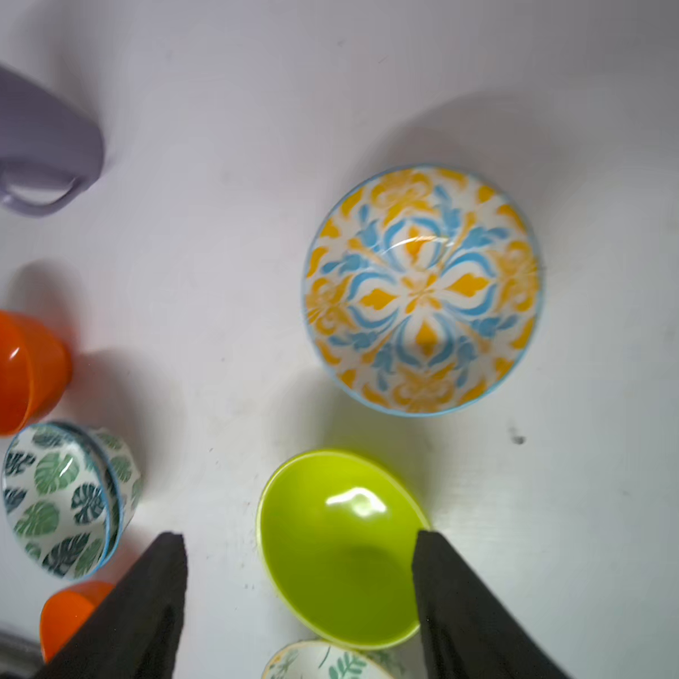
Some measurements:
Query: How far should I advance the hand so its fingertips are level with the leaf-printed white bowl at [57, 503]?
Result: 7 inches
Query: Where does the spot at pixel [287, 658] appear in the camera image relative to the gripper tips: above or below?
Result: below
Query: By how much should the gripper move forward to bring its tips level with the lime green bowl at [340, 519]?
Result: 5 inches
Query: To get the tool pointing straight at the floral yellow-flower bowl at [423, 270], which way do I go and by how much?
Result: right by 3 inches, up by 1 inch
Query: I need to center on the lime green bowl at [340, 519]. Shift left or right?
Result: right
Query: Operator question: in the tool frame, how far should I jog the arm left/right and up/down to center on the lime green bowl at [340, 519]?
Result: right by 1 inch, down by 5 inches
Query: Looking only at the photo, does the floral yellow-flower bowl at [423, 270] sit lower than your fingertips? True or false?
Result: false
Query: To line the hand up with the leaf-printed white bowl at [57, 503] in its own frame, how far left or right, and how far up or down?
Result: left by 8 inches, down by 7 inches
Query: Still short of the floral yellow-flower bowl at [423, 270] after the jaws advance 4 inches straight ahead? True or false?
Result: true
